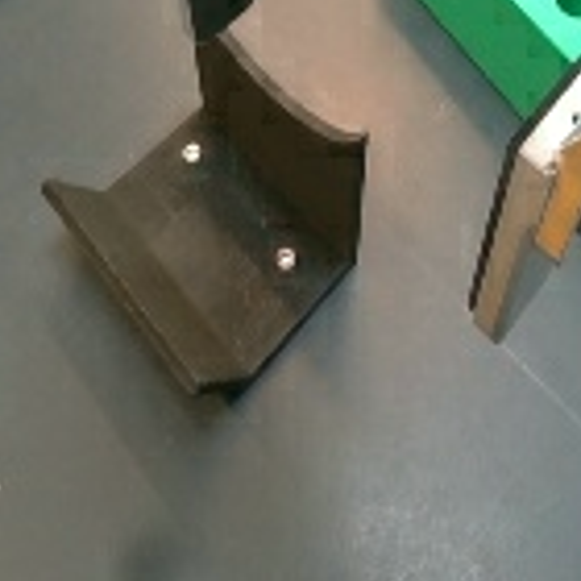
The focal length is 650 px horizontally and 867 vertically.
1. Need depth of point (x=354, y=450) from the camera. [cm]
30.2 centimetres
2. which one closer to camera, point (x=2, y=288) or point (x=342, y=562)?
Point (x=342, y=562)
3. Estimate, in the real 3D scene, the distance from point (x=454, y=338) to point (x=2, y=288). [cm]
23.5 centimetres
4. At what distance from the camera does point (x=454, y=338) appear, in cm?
32.4 centimetres
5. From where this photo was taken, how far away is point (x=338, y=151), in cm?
29.4 centimetres
